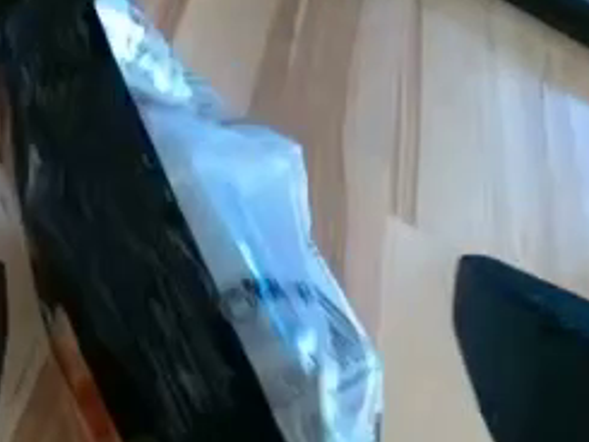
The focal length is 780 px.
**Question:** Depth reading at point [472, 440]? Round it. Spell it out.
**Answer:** Twenty-four centimetres

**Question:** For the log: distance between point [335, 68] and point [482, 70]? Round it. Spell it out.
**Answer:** Eight centimetres

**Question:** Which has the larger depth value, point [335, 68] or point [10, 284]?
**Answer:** Point [335, 68]

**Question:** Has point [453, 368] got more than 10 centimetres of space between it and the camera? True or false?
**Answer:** True

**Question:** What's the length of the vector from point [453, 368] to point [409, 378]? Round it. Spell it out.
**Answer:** Two centimetres

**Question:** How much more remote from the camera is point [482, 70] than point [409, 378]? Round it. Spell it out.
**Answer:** Twelve centimetres

